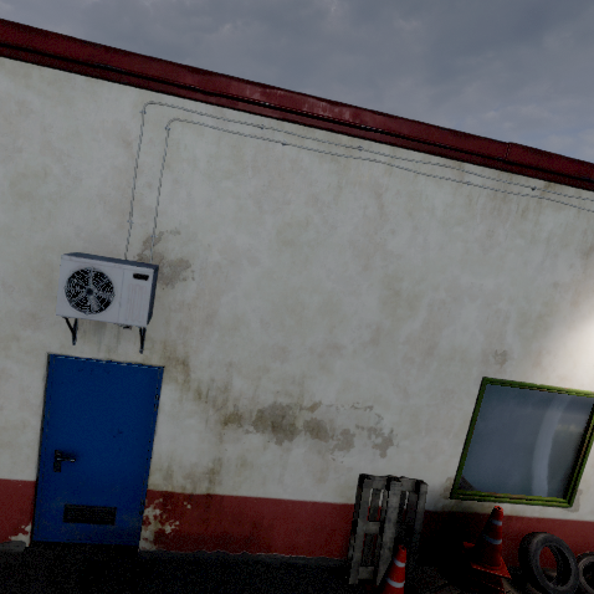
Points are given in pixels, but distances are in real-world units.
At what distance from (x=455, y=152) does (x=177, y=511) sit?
16.0ft

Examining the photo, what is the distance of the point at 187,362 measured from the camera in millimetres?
4058

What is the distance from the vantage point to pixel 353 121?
391 centimetres

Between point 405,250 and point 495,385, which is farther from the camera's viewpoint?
point 495,385

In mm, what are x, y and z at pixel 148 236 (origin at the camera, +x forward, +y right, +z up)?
(3766, -1451, 584)

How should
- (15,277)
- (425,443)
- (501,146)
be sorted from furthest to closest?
1. (425,443)
2. (501,146)
3. (15,277)

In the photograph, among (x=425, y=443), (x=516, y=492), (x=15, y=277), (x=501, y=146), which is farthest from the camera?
(x=516, y=492)

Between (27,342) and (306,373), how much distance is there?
2.84 m

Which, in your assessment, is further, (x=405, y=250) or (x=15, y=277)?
(x=405, y=250)

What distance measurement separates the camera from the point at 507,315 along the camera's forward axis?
4.75m

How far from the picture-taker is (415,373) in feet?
15.2

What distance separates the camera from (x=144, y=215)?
373 centimetres

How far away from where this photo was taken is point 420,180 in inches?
167

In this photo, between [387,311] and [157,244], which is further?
[387,311]

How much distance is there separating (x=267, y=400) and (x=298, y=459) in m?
0.81

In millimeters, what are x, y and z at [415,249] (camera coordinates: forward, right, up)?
(4371, 1251, 509)

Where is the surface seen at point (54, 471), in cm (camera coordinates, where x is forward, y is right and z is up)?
(403, -260, -186)

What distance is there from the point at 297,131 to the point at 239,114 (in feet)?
1.91

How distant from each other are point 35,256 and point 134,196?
109 centimetres

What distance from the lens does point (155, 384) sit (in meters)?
4.10

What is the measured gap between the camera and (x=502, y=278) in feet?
15.3

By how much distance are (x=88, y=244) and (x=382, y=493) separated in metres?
4.31

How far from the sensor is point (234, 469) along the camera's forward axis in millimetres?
4376
